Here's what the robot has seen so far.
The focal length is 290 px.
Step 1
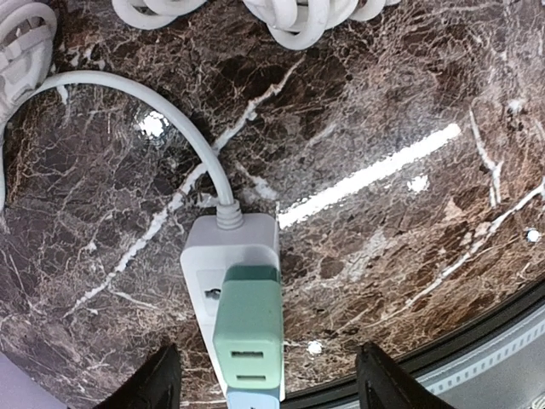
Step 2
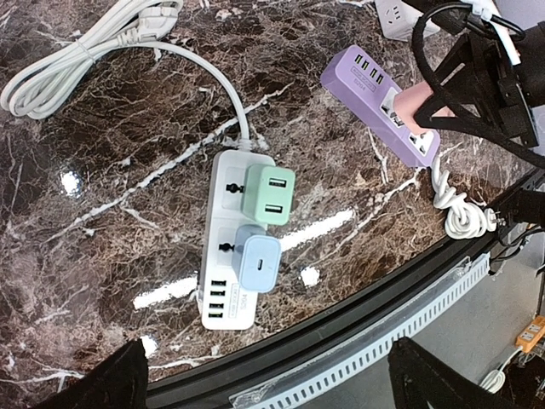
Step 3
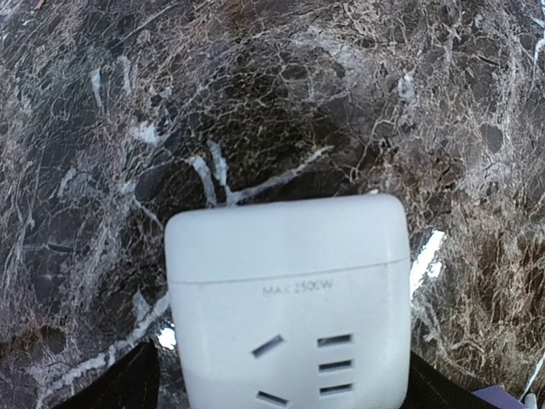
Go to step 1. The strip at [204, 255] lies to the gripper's left.
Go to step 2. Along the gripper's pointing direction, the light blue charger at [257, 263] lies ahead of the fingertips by 10.7 cm.
